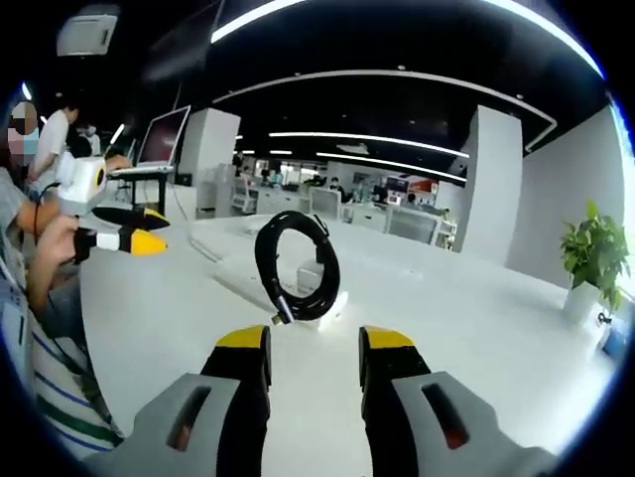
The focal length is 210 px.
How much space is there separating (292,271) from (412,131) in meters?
4.437

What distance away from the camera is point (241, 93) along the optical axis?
3399 mm

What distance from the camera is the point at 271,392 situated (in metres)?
0.140

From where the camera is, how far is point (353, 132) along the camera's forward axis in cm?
442.6

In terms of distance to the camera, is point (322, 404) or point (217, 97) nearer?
point (322, 404)

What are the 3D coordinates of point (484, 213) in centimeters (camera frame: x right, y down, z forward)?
(238.6, -34.5, 224.1)

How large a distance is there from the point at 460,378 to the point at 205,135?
5.115 metres

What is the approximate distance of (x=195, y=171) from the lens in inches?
152.14

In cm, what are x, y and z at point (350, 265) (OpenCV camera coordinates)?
(9.2, 7.4, 54.1)

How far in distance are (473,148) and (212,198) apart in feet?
16.666

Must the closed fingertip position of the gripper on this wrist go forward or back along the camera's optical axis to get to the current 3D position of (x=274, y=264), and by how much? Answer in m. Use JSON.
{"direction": "forward", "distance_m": 0.043}

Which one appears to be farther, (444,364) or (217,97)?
(217,97)

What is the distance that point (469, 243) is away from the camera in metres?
2.405

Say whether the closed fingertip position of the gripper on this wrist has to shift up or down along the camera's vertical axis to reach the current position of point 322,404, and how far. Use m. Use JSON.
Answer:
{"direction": "down", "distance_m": 0.086}

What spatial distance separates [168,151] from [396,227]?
1.605 meters

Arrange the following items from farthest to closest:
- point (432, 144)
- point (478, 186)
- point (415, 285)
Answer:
point (432, 144) → point (478, 186) → point (415, 285)

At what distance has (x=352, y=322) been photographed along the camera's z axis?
0.281 meters

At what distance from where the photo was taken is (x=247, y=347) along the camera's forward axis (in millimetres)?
81

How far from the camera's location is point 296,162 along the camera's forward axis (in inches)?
206.32

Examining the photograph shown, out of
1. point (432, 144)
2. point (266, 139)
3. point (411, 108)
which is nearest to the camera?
point (411, 108)

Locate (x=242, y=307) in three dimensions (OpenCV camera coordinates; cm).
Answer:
(-10.0, 9.5, 26.4)

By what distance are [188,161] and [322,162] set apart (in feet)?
11.018

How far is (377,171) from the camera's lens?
494.6 centimetres

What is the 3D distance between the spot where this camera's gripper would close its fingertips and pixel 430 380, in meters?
0.079

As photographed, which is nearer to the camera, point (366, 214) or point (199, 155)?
point (366, 214)

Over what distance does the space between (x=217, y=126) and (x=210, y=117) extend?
11.46 inches

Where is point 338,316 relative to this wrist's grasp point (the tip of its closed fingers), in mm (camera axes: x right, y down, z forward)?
(23, 60, 163)
